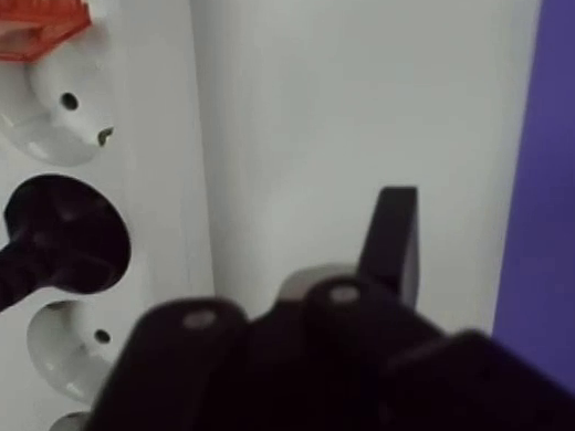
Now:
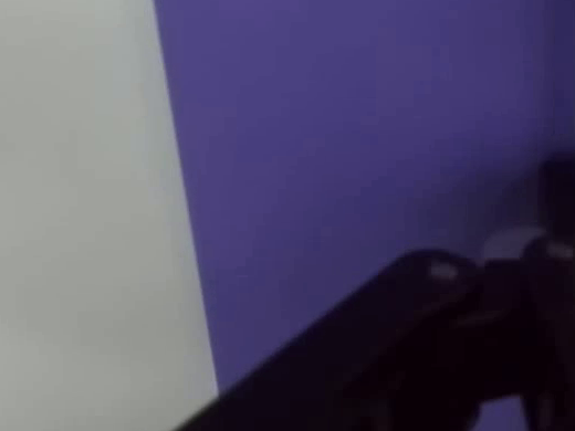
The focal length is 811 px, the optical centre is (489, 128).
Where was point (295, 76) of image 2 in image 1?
[574, 311]
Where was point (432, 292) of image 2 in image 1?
on the gripper
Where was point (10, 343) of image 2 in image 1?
hidden
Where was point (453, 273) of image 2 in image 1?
on the gripper
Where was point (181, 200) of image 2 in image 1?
hidden
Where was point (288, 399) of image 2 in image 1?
on the gripper
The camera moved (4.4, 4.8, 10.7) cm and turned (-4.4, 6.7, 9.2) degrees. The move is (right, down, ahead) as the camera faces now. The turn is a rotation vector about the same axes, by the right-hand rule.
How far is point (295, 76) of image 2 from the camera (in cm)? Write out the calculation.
Same point in image 1: (574, 311)
Lens distortion: small
With the camera's turn undone = (574, 311) rotated by (4.4, -6.7, -9.2) degrees = (501, 238)
Shift in x = 501 - 295 = 206 px
Pixels from centre = 501 - 489 = 12 px
Depth = (focal length * move right - pixels from centre * move ahead) / shift = (811 * 4.4 - 12 * 10.7) / 206 = (3568.4 - 128.4) / 206 = 3440 / 206 = 16.7 cm
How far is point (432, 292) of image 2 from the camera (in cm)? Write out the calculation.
Same point in image 1: it moves with the camera, so can't triangulate
Estimated depth: about 11.5 cm
